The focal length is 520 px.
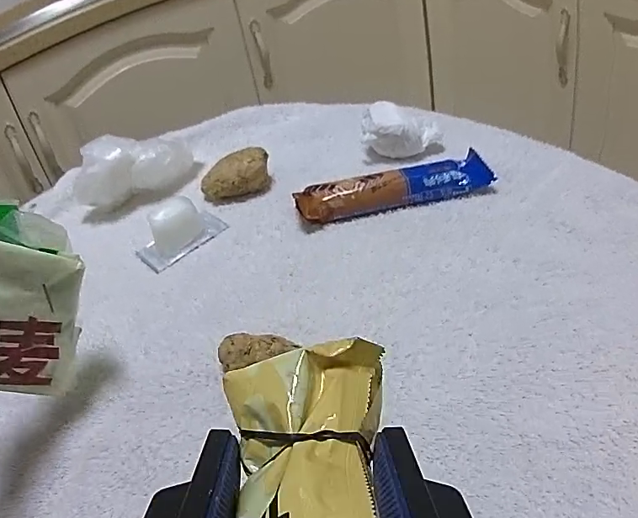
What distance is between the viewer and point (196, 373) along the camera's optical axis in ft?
0.721

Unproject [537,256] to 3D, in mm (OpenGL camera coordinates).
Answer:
(107, 3, -240)

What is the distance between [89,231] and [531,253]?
274 millimetres

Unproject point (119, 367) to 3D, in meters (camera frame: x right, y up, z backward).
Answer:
(-0.094, -0.050, -0.229)

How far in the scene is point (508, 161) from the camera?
0.309 m

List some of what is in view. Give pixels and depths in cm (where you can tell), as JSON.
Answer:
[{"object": "table", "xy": [567, 387], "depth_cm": 18.0}, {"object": "blue-and-brown biscuit pack", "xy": [395, 192], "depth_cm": 28.4}, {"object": "clear plastic cup", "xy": [179, 227]}, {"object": "white paper wad", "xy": [395, 129], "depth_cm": 31.5}, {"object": "crumpled yellow wrapper", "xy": [304, 516], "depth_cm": 9.6}]

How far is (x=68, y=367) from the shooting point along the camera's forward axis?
19.2cm

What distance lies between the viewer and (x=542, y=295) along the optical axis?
0.220 meters

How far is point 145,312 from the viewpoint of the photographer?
0.256 metres

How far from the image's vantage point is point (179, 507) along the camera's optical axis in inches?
3.41

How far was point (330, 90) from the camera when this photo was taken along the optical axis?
106.3cm

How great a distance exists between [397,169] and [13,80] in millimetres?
769

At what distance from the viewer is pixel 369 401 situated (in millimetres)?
120

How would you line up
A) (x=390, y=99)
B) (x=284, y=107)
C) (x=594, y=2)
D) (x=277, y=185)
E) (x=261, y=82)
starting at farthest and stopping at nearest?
(x=390, y=99) → (x=261, y=82) → (x=594, y=2) → (x=284, y=107) → (x=277, y=185)

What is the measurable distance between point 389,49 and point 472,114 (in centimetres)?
23.9

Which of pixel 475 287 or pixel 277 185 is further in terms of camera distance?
pixel 277 185

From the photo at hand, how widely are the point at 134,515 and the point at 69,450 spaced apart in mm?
49

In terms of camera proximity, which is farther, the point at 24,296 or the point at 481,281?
the point at 481,281
